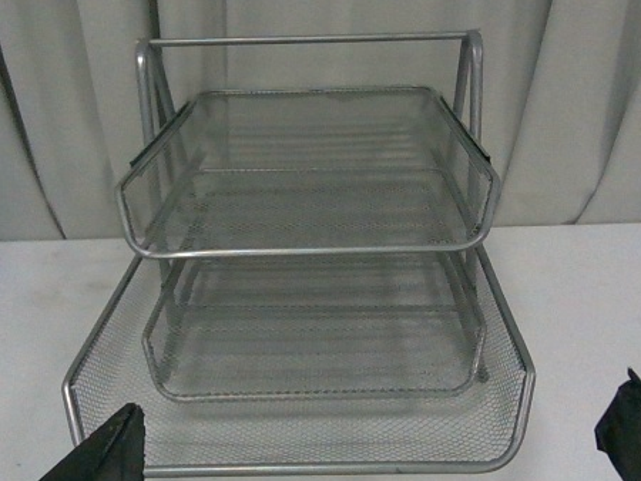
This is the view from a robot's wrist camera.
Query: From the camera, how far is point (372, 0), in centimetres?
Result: 60.8 centimetres
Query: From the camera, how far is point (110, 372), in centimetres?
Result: 34.1 centimetres
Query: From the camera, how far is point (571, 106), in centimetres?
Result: 65.9 centimetres
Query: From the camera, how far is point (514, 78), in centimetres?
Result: 64.9 centimetres
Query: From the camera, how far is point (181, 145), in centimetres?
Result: 57.1 centimetres
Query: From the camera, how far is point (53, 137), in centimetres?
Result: 66.2 centimetres
